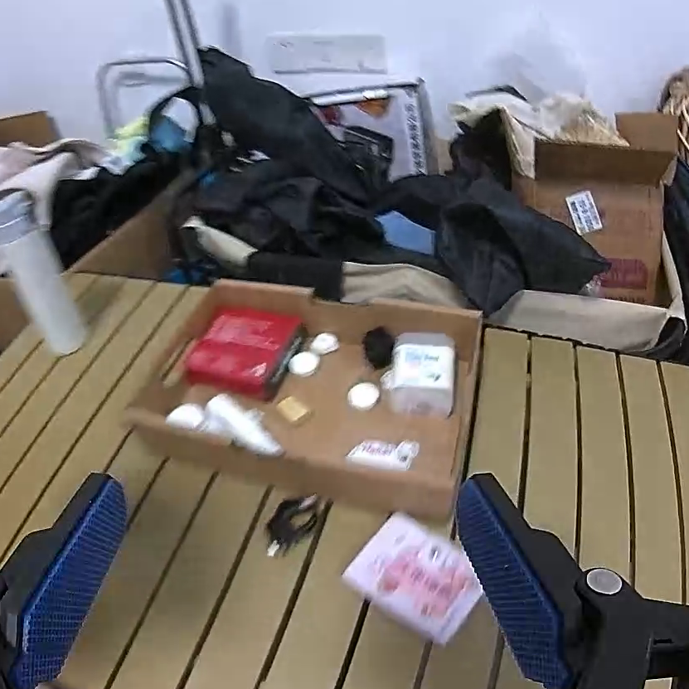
Question: Does `assert z(the pink-and-white packet at 417,576) >= z(the tall white bottle at 38,284)` pass, with z the distance along the camera's optical axis?
Answer: No.

Question: From the camera's view, a person staring at the black plug at 291,521 hears 'look at the pink-and-white packet at 417,576'. Which way do they turn, left or right?
Answer: Right.

Question: Pulling a string tight with the tall white bottle at 38,284 as the anchor and the black plug at 291,521 as the far end, which way does it stretch in the image, right or left?
Answer: Right.

Question: For the tall white bottle at 38,284 to come late in a sideways sweep across the picture, which side should the sweep start on, right or left?
Answer: Right.

